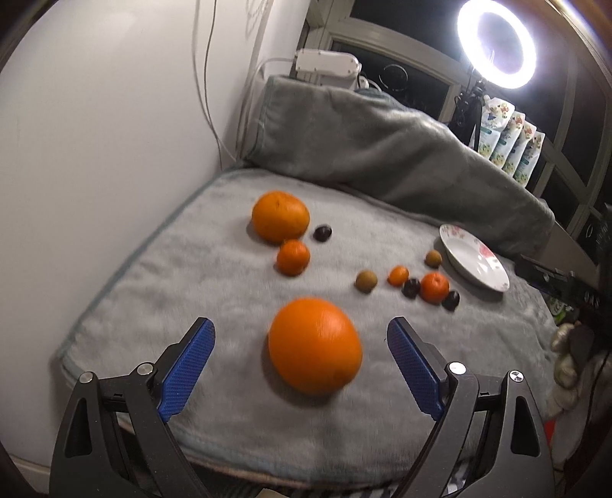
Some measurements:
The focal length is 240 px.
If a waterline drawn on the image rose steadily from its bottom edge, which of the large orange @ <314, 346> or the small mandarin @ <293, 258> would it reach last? The small mandarin
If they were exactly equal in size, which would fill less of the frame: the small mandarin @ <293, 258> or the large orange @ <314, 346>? The small mandarin
